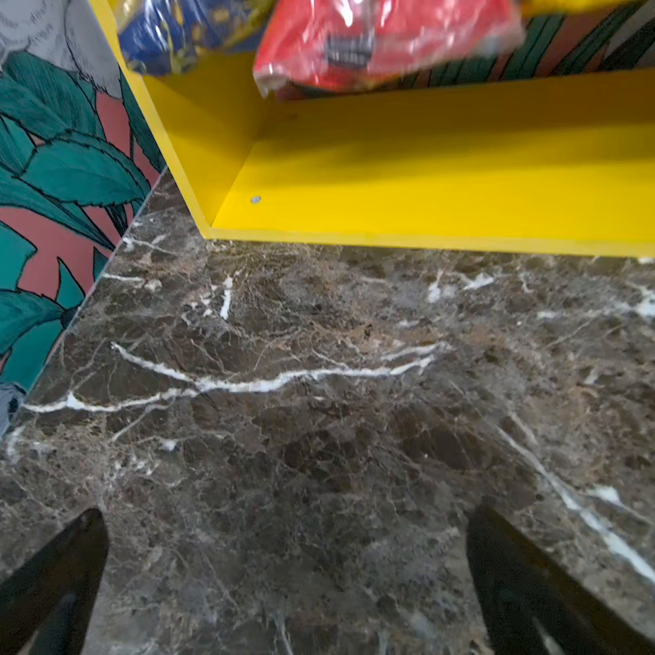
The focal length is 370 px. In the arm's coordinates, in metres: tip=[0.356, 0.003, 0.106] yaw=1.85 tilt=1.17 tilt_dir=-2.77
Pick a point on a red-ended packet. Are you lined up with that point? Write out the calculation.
Red-ended packet: at (333, 44)
Going straight down, the gripper lands at: (328, 576)
Offset right in the image: about 0.029 m
Offset up in the image: about 0.128 m
Image right, in the arm's axes = (cos(yaw), sin(yaw)) = (cos(1.85), sin(1.85)) = (-0.276, 0.961)
Image up, in the arm's axes = (-sin(yaw), cos(yaw)) = (-0.961, -0.276)
Move = offset right * image right + offset up * image up = 0.029 * (-0.276, 0.961) + 0.128 * (-0.961, -0.276) = (-0.131, -0.007) m
Target = tip + move = (0.356, 0.003) + (-0.131, -0.007) = (0.225, -0.004) m
Distance to move = sqrt((-0.131)^2 + (-0.007)^2) = 0.131 m
Lined up (within 0.02 m)? 0.131 >= 0.02, so no
